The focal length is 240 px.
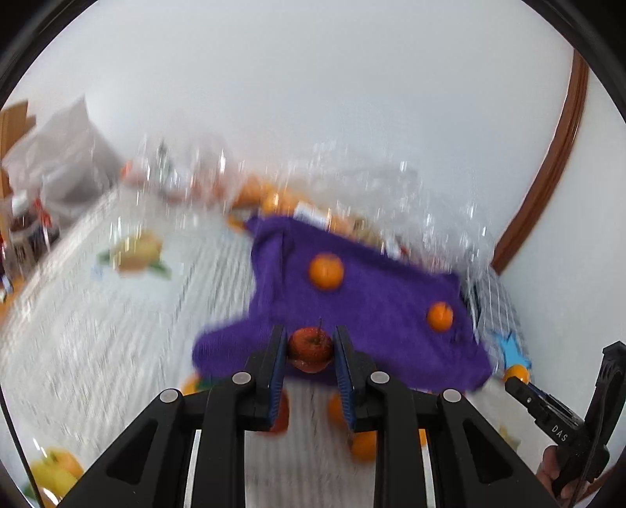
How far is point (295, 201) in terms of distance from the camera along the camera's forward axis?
1.258 ft

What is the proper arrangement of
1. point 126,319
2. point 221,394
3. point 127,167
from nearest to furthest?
point 221,394
point 126,319
point 127,167

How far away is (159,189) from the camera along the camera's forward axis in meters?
0.232

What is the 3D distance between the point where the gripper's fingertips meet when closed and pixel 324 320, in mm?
124

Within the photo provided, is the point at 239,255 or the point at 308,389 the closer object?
the point at 308,389

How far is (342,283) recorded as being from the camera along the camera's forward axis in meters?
0.315

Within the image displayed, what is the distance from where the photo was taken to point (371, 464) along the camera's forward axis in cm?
14.6

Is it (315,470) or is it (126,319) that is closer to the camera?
(315,470)

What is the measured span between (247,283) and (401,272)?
259mm

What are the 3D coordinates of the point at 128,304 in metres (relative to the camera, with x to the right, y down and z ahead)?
(-0.158, 0.029, 0.166)

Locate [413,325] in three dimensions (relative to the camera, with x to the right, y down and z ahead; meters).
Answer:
(0.147, 0.076, 0.310)

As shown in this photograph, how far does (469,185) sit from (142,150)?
0.679 meters

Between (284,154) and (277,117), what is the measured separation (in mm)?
74

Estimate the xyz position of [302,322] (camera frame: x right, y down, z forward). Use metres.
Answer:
(-0.007, 0.050, 0.227)

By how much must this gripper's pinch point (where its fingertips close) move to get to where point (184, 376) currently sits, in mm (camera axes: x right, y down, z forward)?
(-92, 44, 18)

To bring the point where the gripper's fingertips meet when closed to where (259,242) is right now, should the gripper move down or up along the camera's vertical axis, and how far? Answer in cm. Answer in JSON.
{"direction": "up", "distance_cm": 6.7}

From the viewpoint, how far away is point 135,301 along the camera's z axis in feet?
0.562

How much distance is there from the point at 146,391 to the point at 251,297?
0.137m

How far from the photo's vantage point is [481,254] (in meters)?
0.392

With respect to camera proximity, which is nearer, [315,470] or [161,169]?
[315,470]

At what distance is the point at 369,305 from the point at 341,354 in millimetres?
220

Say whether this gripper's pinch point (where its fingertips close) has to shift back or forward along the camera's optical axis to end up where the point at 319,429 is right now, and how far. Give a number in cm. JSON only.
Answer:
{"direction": "forward", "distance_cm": 3.1}

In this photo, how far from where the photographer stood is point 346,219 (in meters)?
0.405

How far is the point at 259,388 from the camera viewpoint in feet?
0.236

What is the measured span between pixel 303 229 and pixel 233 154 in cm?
21.8

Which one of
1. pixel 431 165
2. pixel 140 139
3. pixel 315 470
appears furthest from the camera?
pixel 431 165

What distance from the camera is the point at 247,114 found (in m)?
0.355
